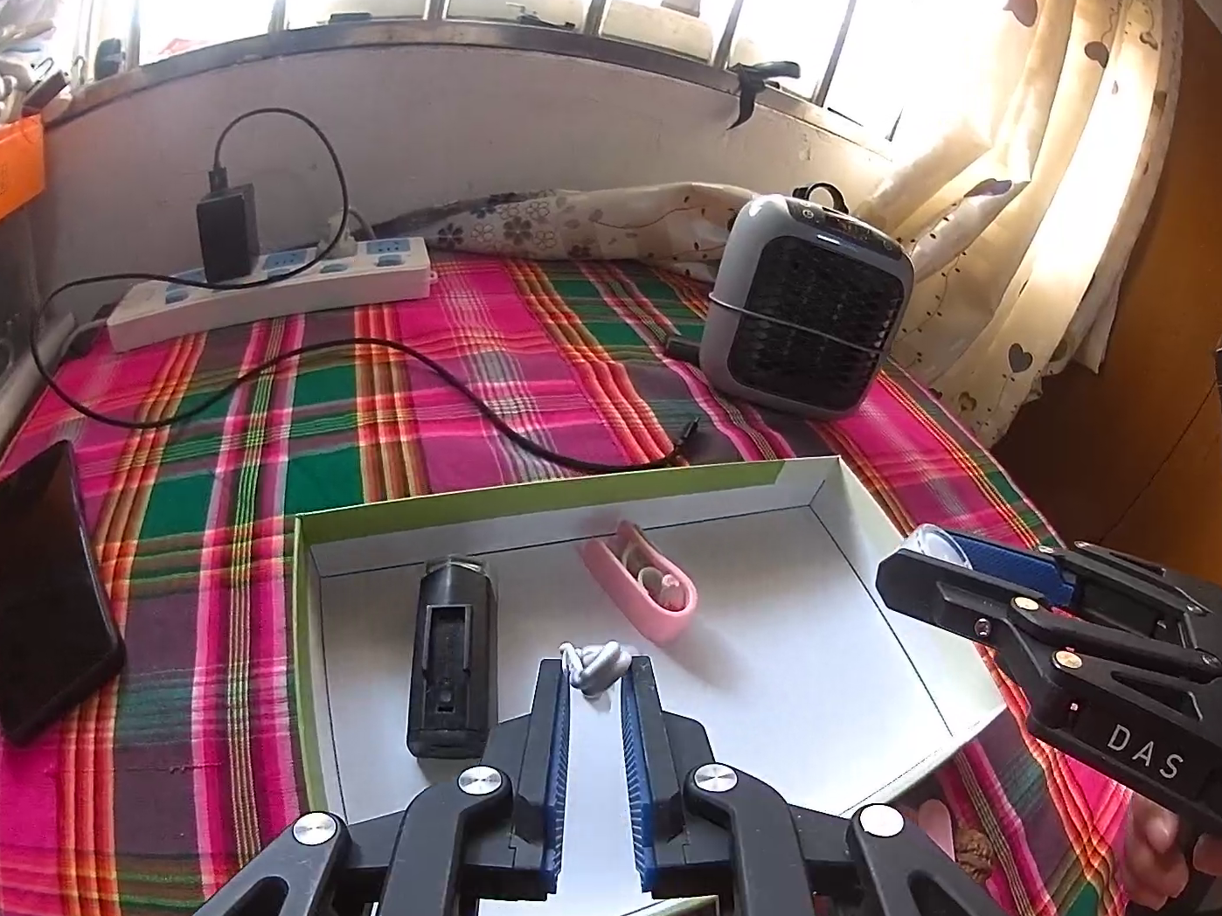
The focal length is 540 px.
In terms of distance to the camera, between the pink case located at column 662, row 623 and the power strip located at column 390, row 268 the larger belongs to the power strip.
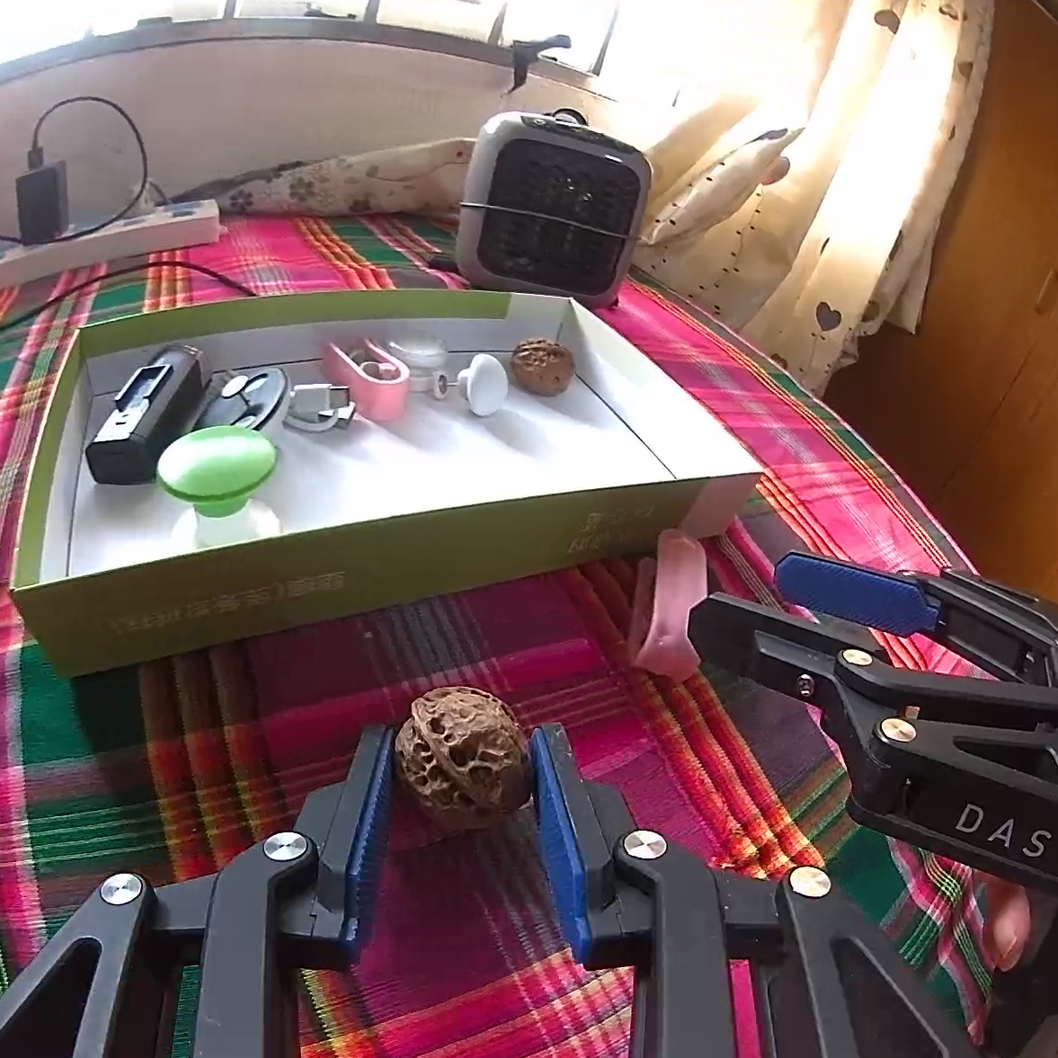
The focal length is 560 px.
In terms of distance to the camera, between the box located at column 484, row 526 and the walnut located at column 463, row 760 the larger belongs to the box.
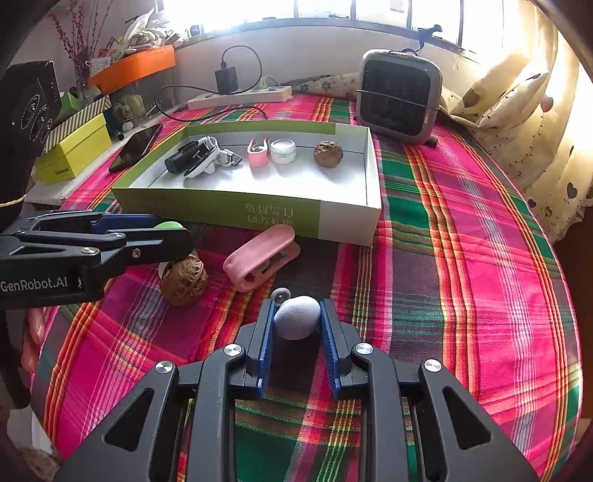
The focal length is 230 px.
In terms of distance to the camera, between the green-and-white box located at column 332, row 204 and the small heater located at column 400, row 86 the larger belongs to the small heater.
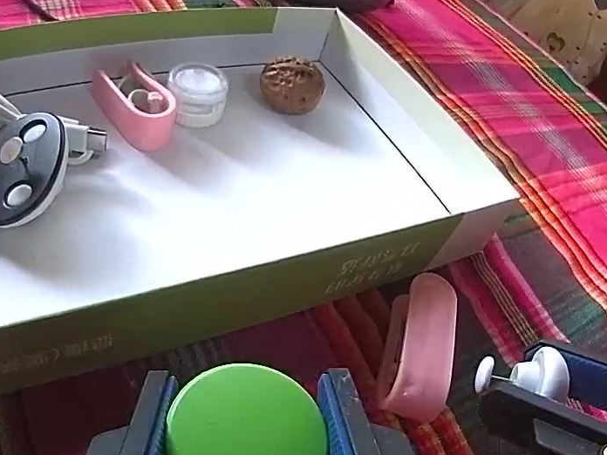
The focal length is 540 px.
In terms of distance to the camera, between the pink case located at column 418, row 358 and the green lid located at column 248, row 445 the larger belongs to the pink case.
